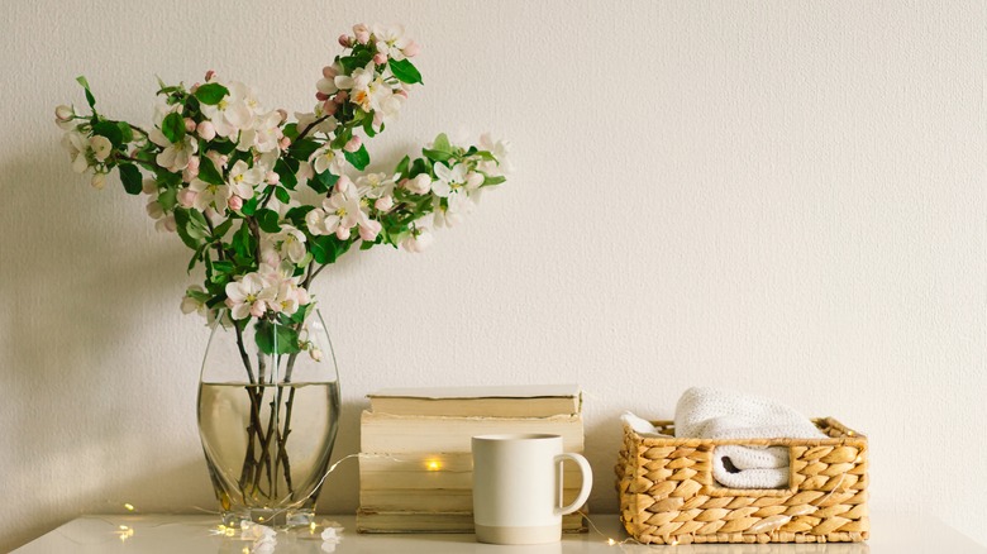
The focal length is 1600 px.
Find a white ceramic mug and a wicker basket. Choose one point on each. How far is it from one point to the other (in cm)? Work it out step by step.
White ceramic mug: pixel (521, 488), depth: about 140.8 cm
Wicker basket: pixel (744, 514), depth: about 141.0 cm
Difference across the image: about 19.7 cm
Depth difference = 141.0 - 140.8 = 0.2 cm
Distance = sqrt(difference across the image^2 + depth difference^2) = sqrt(19.7^2 + 0.2^2) = 19.7 cm
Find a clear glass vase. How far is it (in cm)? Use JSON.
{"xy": [270, 416], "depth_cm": 147.5}
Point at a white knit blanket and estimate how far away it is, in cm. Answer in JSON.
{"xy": [739, 426], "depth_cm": 143.7}
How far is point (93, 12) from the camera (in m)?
1.638
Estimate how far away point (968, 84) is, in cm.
159.5
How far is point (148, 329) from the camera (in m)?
1.623
